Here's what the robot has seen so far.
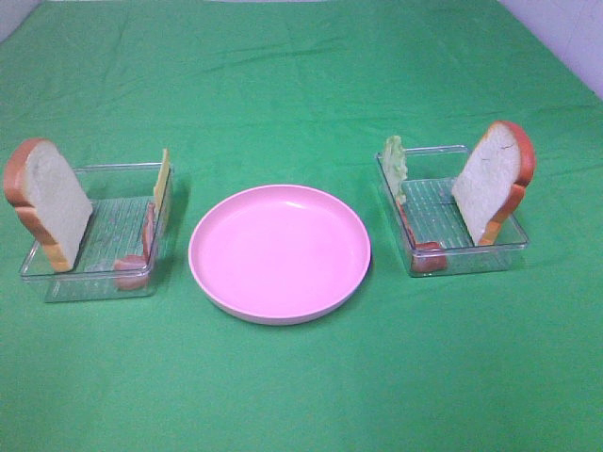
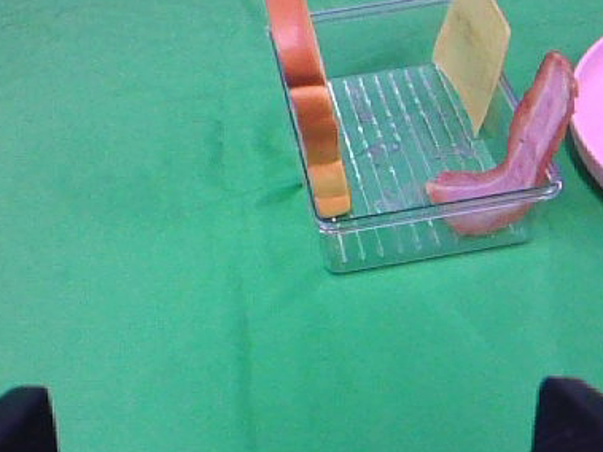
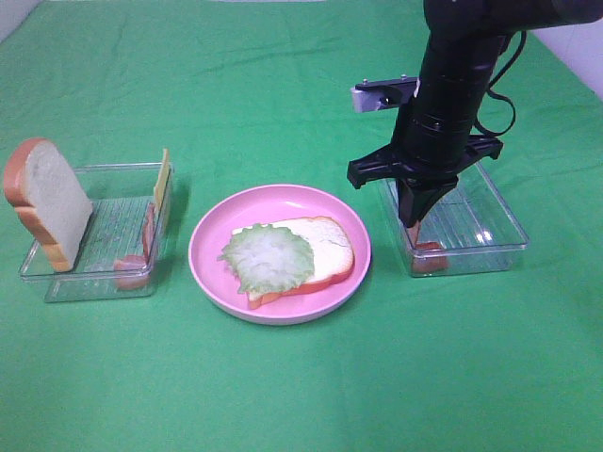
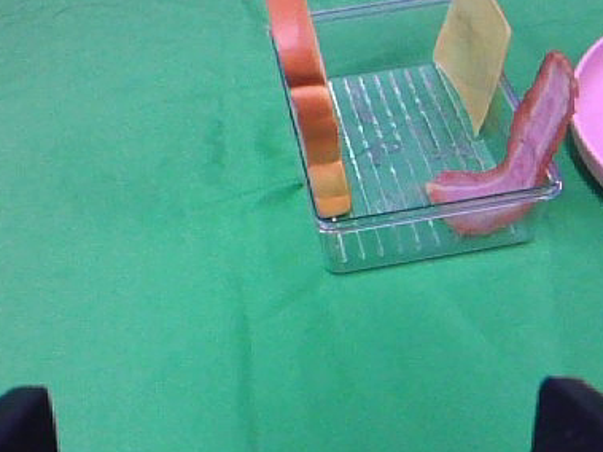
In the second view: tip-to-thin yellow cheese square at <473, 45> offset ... Right: 122 millimetres, up: 5 millimetres, forward: 408 millimetres.
